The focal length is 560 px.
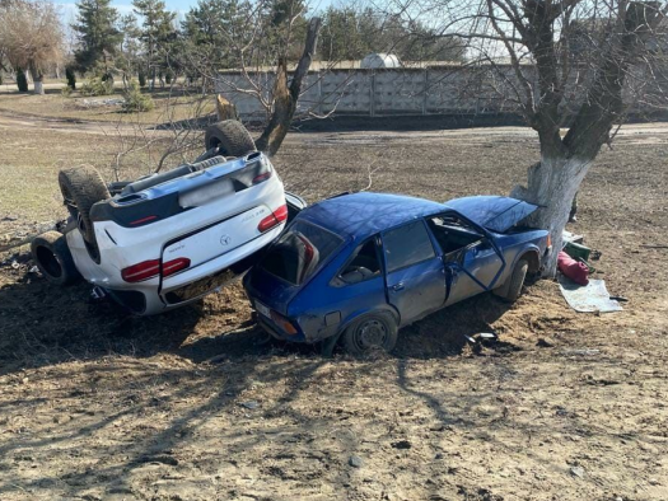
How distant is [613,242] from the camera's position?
968 cm

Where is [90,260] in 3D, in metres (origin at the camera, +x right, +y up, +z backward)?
(-2.50, -0.10, -5.87)

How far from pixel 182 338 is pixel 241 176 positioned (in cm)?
201

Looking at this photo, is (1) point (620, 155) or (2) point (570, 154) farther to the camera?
(1) point (620, 155)

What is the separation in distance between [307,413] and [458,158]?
15104 millimetres

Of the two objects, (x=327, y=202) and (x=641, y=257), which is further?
(x=641, y=257)

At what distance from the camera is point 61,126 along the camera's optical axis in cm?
2804

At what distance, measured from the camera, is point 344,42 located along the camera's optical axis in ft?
31.2

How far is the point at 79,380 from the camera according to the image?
4838 mm

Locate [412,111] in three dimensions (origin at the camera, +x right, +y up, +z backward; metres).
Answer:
(3.99, 7.03, -28.50)

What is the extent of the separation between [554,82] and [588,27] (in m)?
0.71

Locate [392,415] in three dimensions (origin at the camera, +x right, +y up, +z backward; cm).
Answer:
(43, -120, -408)

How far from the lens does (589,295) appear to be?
24.9 ft

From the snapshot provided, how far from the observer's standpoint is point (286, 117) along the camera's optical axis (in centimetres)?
862

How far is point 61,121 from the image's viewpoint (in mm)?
30104

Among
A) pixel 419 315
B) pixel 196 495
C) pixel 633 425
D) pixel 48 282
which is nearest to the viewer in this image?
pixel 196 495

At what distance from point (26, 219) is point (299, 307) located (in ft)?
23.3

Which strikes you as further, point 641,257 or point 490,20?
point 641,257

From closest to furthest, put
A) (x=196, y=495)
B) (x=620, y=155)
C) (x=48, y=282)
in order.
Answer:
(x=196, y=495), (x=48, y=282), (x=620, y=155)

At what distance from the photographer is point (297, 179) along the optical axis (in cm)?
1462

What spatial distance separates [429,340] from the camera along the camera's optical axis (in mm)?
6357

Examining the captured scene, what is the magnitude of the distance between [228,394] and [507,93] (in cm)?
570

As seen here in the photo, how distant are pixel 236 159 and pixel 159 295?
1603mm
